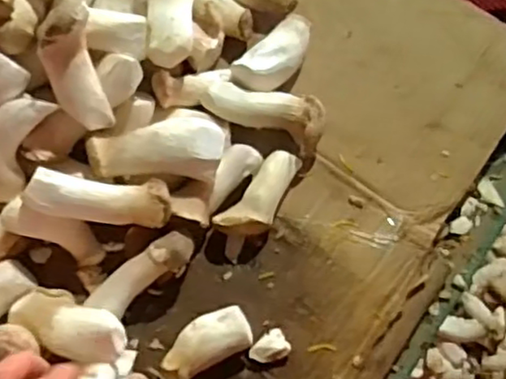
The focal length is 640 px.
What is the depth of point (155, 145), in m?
0.52
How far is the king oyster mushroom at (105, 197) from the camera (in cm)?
50.4
